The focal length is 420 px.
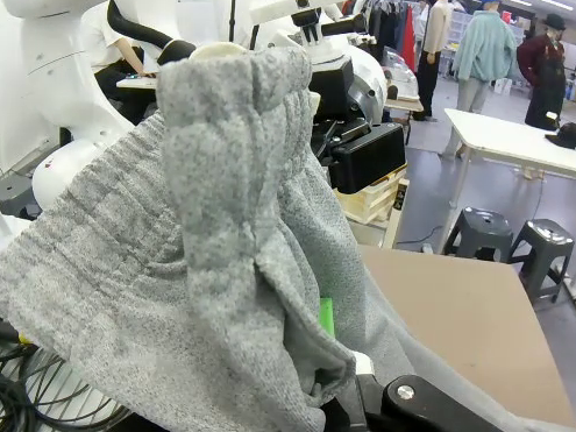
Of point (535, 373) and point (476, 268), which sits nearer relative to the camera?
point (535, 373)

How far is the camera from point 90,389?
66.2 centimetres

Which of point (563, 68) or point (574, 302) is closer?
point (574, 302)

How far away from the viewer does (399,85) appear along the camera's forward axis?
7.424ft

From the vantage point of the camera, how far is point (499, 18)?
313.2cm

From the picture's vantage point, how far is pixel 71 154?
611 millimetres

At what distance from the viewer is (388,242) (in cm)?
196.7

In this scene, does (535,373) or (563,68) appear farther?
(563,68)

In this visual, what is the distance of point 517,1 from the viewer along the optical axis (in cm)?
501.3

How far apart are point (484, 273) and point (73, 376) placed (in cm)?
85.1

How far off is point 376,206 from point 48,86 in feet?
4.962

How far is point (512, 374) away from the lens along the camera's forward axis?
584 mm

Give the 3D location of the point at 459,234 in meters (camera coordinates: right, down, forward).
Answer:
(0.973, 0.108, 2.271)

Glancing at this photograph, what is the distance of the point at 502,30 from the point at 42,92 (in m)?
3.737

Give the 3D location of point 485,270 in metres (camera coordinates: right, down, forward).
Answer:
(0.425, 0.119, 0.836)

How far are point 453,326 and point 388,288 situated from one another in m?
0.146

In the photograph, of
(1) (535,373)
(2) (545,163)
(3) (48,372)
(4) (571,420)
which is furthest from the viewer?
(2) (545,163)

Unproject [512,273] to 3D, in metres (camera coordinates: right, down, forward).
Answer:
(0.492, 0.127, 0.831)

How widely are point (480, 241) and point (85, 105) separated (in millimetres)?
1865

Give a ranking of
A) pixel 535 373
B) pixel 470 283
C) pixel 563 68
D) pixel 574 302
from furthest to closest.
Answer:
pixel 563 68 → pixel 574 302 → pixel 470 283 → pixel 535 373

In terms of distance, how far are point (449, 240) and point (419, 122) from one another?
3086 millimetres

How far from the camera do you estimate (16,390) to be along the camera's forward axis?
23.13 inches

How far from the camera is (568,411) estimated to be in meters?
0.506
